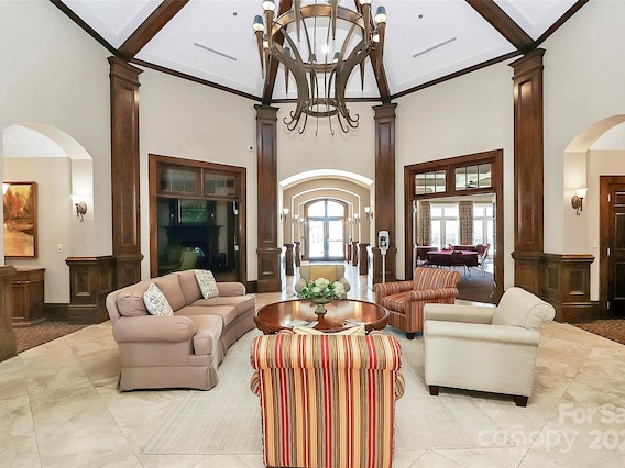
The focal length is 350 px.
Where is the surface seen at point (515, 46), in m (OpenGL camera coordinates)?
(3.23, 2.98, -5.55)

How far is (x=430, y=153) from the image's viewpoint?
6926 mm

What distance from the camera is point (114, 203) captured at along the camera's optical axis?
226 inches

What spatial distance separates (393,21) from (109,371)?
674 cm

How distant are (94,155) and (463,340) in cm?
557

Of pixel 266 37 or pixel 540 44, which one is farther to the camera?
pixel 540 44

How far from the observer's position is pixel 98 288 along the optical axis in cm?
545

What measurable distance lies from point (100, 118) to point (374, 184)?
5.15 m

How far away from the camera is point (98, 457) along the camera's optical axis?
7.40 ft

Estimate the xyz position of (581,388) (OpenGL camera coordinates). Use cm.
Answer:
(237, -136, -306)

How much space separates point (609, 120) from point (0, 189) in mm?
7210

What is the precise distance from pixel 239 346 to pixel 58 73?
14.0ft

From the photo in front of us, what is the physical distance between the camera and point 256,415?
2.71 metres

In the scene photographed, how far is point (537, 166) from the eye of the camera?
542 centimetres

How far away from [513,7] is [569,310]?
14.9 ft

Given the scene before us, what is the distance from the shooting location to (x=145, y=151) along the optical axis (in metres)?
6.20

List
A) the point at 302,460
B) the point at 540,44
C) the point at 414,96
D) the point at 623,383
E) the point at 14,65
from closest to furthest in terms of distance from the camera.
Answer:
the point at 302,460
the point at 623,383
the point at 14,65
the point at 540,44
the point at 414,96

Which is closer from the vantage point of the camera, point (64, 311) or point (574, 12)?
point (574, 12)

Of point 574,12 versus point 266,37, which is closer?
point 266,37

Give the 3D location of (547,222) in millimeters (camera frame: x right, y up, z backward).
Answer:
(3620, 179, -5370)

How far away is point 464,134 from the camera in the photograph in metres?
6.41

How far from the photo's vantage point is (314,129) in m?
7.80

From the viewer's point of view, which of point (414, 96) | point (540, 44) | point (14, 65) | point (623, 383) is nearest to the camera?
point (623, 383)
